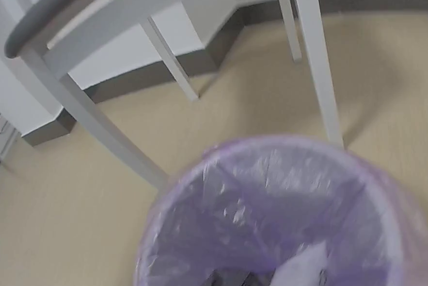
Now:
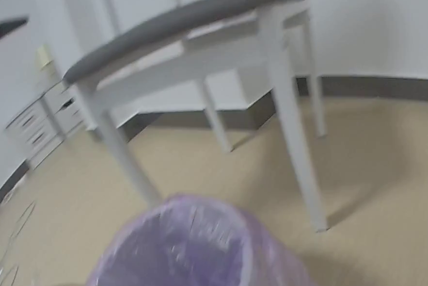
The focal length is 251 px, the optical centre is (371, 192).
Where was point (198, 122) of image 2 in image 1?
[145, 81]
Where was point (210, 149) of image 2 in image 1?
[170, 106]
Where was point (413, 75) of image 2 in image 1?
out of view
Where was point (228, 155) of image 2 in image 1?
[195, 105]
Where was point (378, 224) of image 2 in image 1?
[392, 136]
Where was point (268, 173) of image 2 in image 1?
[253, 111]
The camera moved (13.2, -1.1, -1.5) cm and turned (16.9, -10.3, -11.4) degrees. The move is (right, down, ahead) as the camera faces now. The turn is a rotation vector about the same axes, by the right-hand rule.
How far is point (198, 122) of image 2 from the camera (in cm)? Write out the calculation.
Match in image 1: (145, 81)
Lens distortion: too large to triangulate
Estimated depth ~ 88.9 cm
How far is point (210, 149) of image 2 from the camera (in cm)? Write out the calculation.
Match in image 1: (170, 106)
Lens distortion: too large to triangulate
Estimated depth ~ 79.1 cm
